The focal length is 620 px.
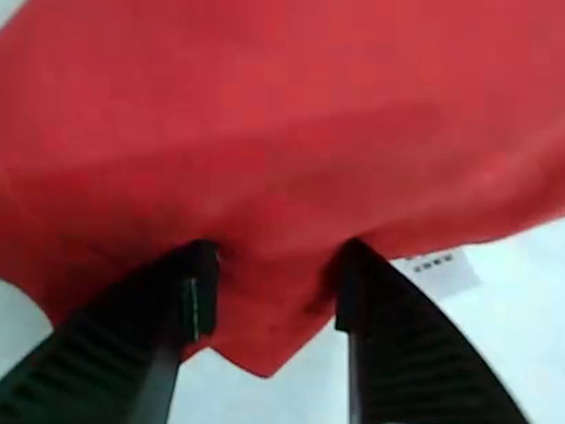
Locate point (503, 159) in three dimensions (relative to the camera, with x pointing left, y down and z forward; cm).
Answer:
(-4.2, -1.0, 12.4)

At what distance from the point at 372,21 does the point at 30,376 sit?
0.264 ft

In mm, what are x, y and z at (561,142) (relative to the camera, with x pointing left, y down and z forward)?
(-53, -13, 123)

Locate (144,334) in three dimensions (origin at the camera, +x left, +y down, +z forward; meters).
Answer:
(0.023, 0.020, 0.102)

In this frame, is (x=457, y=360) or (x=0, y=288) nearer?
(x=457, y=360)

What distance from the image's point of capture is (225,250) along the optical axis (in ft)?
0.43

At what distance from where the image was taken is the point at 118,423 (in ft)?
0.28

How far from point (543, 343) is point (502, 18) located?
71 mm

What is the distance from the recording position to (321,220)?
0.13 meters

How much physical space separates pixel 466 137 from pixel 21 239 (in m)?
0.09

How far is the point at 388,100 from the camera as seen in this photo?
116 millimetres

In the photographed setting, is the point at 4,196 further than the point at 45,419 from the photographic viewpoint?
Yes

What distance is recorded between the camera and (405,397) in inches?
3.55

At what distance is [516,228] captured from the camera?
0.426 ft

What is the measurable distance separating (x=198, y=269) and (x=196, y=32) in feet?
0.15

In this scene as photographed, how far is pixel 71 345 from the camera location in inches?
3.83

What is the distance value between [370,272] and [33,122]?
6.9cm

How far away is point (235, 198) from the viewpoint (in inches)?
4.97

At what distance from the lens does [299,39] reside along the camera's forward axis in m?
0.11

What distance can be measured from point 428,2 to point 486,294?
0.199 ft

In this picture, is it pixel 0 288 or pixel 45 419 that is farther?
pixel 0 288
